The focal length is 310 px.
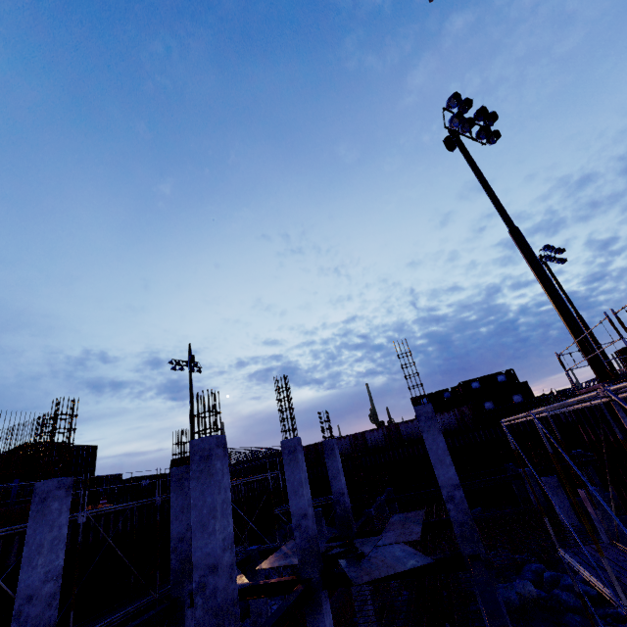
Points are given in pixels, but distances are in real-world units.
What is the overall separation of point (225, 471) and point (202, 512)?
901mm

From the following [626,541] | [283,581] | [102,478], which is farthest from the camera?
[102,478]

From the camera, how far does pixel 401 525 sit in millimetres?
13711

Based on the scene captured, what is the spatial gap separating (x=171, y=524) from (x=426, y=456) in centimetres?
2637

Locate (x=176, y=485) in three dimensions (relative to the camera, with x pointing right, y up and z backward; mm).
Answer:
(-5436, -6838, -12469)

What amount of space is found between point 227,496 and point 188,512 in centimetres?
695

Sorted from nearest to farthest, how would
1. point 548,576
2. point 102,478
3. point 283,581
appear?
1. point 283,581
2. point 548,576
3. point 102,478

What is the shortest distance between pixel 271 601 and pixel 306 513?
14.9 m

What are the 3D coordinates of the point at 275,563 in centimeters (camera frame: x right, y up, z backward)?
(-144, -958, -1199)

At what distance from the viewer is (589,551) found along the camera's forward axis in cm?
934

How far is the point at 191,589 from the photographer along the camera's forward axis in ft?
36.8

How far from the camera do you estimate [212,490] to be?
6.74 meters

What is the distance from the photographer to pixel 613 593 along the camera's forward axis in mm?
6707

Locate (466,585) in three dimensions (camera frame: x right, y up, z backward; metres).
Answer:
(8.29, -14.70, -16.95)

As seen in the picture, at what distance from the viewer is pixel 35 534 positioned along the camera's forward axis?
7855mm

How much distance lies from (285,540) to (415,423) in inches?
688

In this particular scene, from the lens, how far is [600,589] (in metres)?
7.58

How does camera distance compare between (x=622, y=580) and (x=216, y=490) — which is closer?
(x=216, y=490)

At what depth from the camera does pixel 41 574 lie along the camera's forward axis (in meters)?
7.52

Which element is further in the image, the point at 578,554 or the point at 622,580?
the point at 578,554

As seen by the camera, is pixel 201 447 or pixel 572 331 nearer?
pixel 201 447

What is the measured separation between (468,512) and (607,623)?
804 centimetres

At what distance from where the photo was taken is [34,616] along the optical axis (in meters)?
7.16
